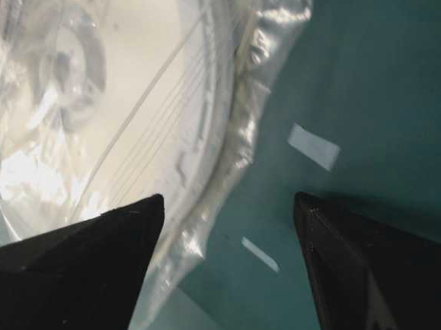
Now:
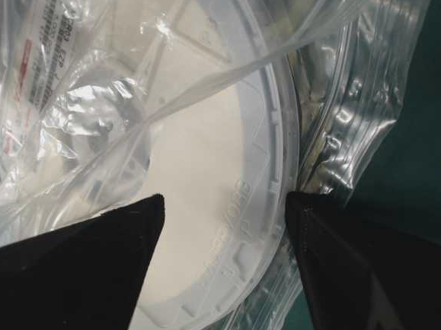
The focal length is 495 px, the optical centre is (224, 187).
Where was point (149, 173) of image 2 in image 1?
[105, 96]
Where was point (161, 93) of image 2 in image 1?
[115, 19]
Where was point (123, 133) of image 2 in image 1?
[82, 61]
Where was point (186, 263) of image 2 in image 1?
[136, 177]
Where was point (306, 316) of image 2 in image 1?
[240, 219]
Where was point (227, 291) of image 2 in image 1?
[170, 198]
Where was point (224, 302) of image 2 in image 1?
[168, 209]
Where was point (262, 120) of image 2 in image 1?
[199, 35]
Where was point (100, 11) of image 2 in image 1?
out of view
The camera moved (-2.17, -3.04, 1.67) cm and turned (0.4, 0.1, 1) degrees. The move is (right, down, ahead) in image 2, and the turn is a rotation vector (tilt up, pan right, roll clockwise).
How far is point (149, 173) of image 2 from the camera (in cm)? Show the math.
Match in image 1: (105, 96)
Lens distortion: small
Without the rotation = (105, 96) rotated by (-0.4, -0.1, -1) degrees = (103, 102)
Shift in y = 102 − 173 = -71 px
Pixels from centre = 102 − 187 = -85 px
Depth = (focal length × move down − pixels from centre × move ahead) ÷ shift = (495 × (-3.04) − (-85) × 1.67) ÷ (-71) = (-1504.8 − (-141.95)) ÷ (-71) = -1362.85 ÷ (-71) = 19.2 cm
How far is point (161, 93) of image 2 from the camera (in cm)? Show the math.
Match in image 1: (115, 19)
Lens distortion: small
Without the rotation = (115, 19) rotated by (-0.4, -0.1, -1) degrees = (111, 25)
Shift in y = 25 − 93 = -68 px
Pixels from centre = 25 − 187 = -162 px
Depth = (focal length × move down − pixels from centre × move ahead) ÷ shift = (495 × (-3.04) − (-162) × 1.67) ÷ (-68) = (-1504.8 − (-270.54)) ÷ (-68) = -1234.26 ÷ (-68) = 18.2 cm
